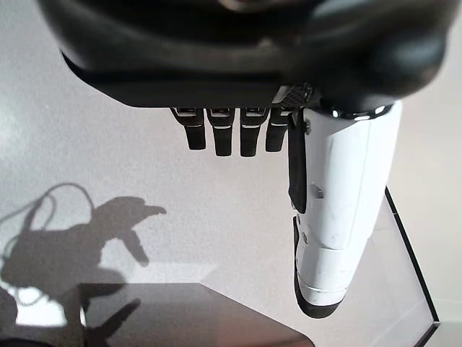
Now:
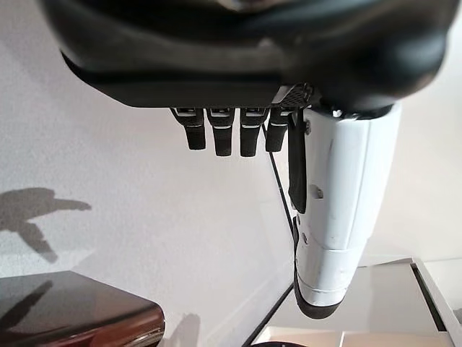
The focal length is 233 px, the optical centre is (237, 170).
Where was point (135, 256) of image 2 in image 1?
[252, 273]
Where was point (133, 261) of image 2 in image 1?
[250, 278]
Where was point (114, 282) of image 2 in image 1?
[235, 296]
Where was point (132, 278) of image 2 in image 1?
[250, 295]
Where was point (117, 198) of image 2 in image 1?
[235, 215]
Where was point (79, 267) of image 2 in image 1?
[206, 280]
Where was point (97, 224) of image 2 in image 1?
[220, 238]
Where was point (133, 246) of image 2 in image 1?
[250, 262]
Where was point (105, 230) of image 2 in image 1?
[226, 245]
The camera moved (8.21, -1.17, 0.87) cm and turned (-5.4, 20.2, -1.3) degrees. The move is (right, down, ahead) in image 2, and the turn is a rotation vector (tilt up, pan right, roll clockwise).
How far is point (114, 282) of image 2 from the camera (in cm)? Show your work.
In image 1: (235, 296)
Lens distortion: small
Without the rotation = (235, 296) rotated by (5.4, -20.2, 1.3) degrees = (148, 275)
Parallax in x = 148 - 114 = 34 px
Pixels from centre = 148 - 237 = -89 px
Depth = (focal length · move right - pixels from centre · move ahead) / parallax = (233 · 8.21 - (-89) · 0.87) / 34 = (1912.93 - (-77.43)) / 34 = 1990.36 / 34 = 58.5 cm
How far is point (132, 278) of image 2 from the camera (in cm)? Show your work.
In image 1: (250, 295)
Lens distortion: small
Without the rotation = (250, 295) rotated by (5.4, -20.2, 1.3) degrees = (164, 272)
Parallax in x = 164 - 132 = 32 px
Pixels from centre = 164 - 237 = -73 px
Depth = (focal length · move right - pixels from centre · move ahead) / parallax = (233 · 8.21 - (-73) · 0.87) / 32 = (1912.93 - (-63.51)) / 32 = 1976.44 / 32 = 61.8 cm
